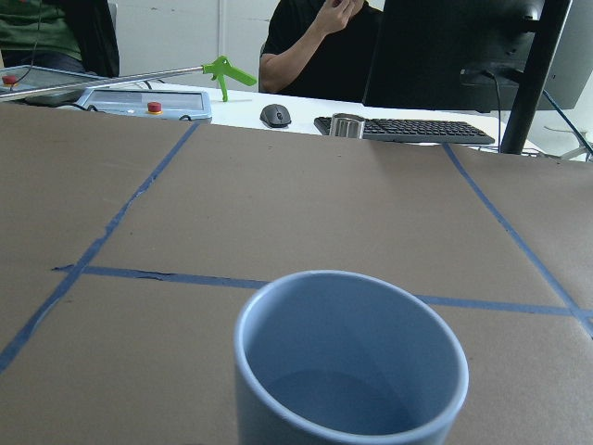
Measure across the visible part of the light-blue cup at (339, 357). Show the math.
Actual size: about 7.7 cm
Edge pixels: (234, 357), (465, 357)
Size in the image = 465 - 234 = 231 px
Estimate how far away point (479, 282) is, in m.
0.37
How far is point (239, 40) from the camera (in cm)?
237.7
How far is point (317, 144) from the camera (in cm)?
65.2
